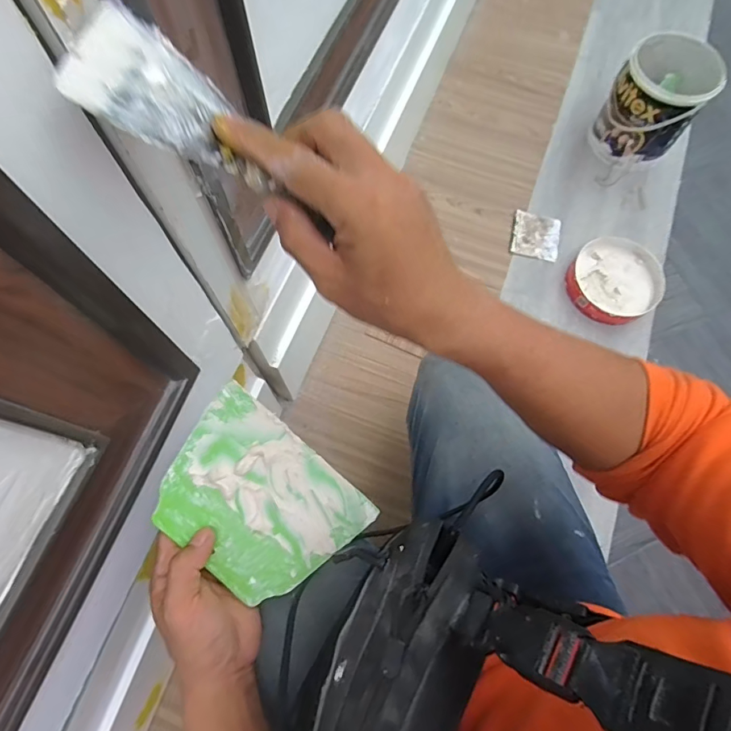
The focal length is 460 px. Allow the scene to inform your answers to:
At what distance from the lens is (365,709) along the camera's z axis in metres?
0.254

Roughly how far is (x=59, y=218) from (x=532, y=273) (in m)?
0.860

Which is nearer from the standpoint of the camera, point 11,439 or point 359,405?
point 11,439

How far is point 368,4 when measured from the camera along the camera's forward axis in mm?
551

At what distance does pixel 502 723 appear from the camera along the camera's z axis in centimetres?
27.3

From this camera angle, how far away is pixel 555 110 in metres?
1.098

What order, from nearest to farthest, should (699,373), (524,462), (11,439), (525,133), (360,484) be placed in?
(11,439)
(524,462)
(360,484)
(699,373)
(525,133)

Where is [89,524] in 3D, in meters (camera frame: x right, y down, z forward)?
(-0.230, 0.133, 0.380)

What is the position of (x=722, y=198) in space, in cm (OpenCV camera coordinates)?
(80.5, -37.6, 102.6)

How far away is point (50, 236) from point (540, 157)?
42.10 inches

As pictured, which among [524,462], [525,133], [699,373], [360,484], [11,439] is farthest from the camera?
[525,133]

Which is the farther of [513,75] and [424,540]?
[513,75]

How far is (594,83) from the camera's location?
1.119 metres

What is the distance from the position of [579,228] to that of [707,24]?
0.746 meters

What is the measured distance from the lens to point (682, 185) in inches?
41.54

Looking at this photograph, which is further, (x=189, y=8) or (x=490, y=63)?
(x=490, y=63)

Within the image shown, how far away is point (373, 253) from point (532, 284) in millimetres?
762

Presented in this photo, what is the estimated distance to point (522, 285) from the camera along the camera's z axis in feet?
3.006

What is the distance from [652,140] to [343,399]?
0.854 meters

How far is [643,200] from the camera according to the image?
3.338ft

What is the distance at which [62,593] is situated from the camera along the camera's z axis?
371mm

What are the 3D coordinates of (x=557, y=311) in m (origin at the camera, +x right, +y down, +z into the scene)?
(0.379, -0.106, 0.898)

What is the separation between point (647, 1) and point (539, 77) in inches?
18.13
